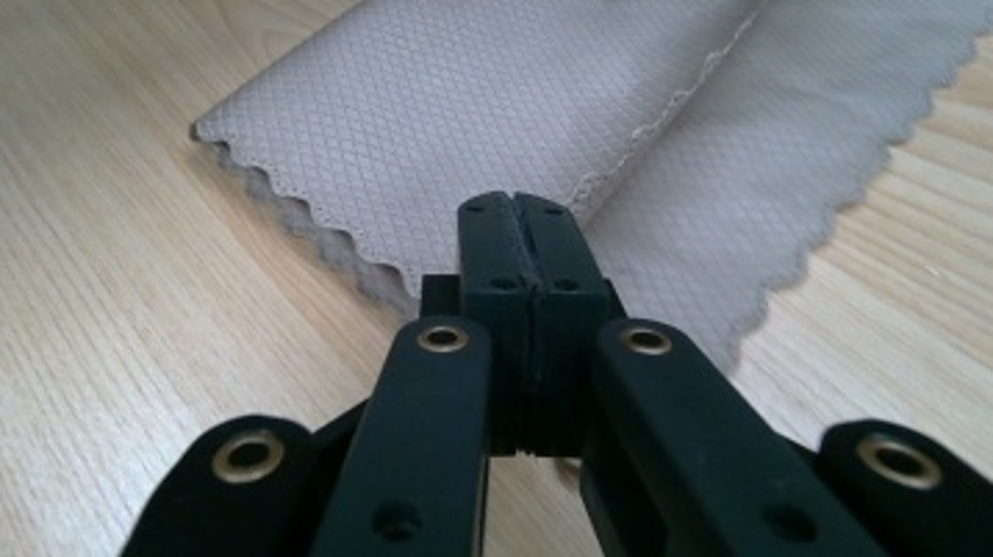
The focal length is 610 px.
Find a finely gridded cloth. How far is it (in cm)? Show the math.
Location: (661, 59)
Edge pixels: (198, 128), (911, 128)
Size in the image = 911 - 198 = 713 px
Actual size ≈ 18.2 cm
Depth = focal length · actual size / size in the image = 610 · 18.2 / 713 = 15.6 cm
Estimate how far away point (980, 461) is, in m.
0.11
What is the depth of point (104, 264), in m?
0.14
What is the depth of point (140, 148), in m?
0.16
